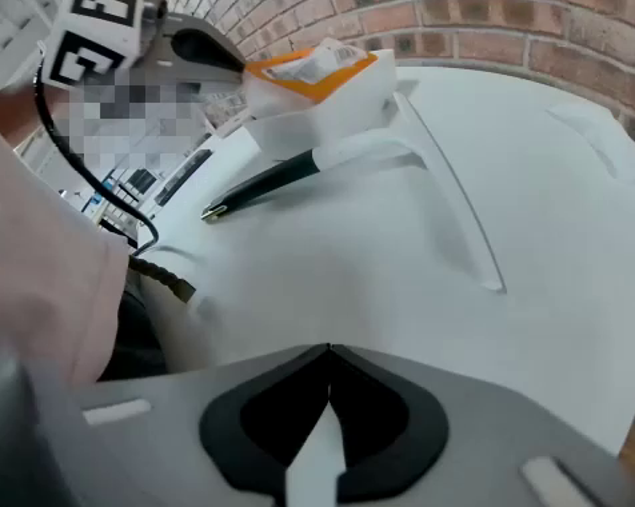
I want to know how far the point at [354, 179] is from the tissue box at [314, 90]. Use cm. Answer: 9.1
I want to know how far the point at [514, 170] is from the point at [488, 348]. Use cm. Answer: 12.8
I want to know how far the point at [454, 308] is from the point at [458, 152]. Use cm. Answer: 12.7
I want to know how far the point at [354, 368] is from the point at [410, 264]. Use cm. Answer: 6.6
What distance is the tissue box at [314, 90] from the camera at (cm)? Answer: 15.1
